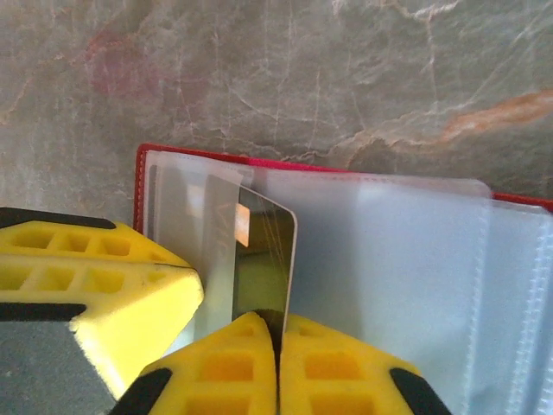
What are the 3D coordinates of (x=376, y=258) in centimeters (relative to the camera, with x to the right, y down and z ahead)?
(2.4, 1.3, 8.4)

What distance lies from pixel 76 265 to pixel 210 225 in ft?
0.134

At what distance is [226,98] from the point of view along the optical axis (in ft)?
0.405

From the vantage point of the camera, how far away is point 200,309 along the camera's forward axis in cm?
12.1

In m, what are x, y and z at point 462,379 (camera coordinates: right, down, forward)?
(0.040, 0.038, 0.074)

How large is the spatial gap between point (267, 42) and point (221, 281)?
0.080m

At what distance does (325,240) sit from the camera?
90mm

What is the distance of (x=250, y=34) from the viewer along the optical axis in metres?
0.116

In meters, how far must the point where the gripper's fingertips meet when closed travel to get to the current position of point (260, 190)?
0.040

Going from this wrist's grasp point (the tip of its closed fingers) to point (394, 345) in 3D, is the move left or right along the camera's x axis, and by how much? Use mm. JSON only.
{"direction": "right", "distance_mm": 28}

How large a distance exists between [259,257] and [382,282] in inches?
1.26

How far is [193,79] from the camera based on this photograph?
13.4 cm

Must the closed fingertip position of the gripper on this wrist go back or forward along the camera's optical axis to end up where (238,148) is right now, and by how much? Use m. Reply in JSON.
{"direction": "forward", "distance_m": 0.027}

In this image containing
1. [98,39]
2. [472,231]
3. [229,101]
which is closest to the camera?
[472,231]

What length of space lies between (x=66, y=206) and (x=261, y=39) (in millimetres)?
166

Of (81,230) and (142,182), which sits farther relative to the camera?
(142,182)

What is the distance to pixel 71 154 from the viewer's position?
0.658 ft

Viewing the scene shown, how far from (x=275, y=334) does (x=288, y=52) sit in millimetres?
84

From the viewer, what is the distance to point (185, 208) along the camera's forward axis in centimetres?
12.4

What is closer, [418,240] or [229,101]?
[418,240]

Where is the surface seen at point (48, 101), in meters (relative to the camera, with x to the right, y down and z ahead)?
(-0.151, -0.067, 0.218)

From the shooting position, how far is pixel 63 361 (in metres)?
0.087

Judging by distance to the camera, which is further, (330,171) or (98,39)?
(98,39)

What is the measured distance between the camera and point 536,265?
0.219 feet

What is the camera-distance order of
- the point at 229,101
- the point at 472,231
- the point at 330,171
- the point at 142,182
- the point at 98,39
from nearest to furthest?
the point at 472,231, the point at 330,171, the point at 229,101, the point at 142,182, the point at 98,39

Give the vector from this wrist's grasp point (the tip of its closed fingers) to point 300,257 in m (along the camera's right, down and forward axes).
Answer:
(0.005, -0.021, 0.000)

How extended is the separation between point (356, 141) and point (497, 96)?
0.034m
